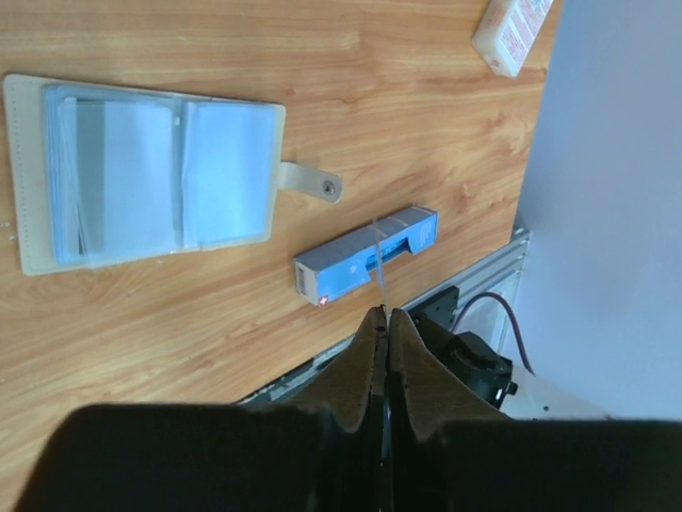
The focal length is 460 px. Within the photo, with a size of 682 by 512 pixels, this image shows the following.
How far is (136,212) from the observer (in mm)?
291

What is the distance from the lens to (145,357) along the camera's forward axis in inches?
13.57

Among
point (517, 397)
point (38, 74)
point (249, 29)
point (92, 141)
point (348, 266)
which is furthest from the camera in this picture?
point (517, 397)

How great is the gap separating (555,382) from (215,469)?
88.4 cm

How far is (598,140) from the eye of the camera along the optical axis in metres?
0.61

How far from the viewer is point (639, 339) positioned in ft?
2.14

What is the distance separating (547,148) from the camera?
671mm

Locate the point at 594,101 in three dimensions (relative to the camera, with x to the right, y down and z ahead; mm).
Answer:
(348, -212, 597)

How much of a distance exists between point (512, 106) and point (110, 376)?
1.668 ft

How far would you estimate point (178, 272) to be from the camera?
335 mm

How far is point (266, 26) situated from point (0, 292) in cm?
22.0

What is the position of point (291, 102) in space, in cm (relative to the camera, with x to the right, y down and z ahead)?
(-3.5, -11.1, 34.2)

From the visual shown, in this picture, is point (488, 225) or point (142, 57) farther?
point (488, 225)

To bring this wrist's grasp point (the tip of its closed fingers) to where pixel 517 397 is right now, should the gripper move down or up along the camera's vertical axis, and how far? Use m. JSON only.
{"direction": "down", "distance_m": 0.126}

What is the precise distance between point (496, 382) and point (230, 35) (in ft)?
1.26

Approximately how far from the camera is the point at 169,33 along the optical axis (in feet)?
0.89

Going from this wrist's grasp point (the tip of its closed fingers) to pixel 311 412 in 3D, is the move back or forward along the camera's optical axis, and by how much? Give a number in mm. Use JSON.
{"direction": "back", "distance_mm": 115}

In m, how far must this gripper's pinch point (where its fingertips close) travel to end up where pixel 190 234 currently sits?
0.21

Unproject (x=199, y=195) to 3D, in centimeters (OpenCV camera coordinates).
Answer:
(-9.1, -3.9, 31.2)

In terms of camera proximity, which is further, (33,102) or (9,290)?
(9,290)

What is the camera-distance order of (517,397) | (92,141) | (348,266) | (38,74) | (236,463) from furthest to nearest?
1. (517,397)
2. (348,266)
3. (92,141)
4. (38,74)
5. (236,463)

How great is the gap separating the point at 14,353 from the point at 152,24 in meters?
0.20

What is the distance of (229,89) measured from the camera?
1.007 feet

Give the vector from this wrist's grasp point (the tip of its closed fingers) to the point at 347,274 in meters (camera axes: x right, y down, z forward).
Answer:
(-0.008, -0.002, 0.263)

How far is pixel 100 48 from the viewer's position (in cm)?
25.2
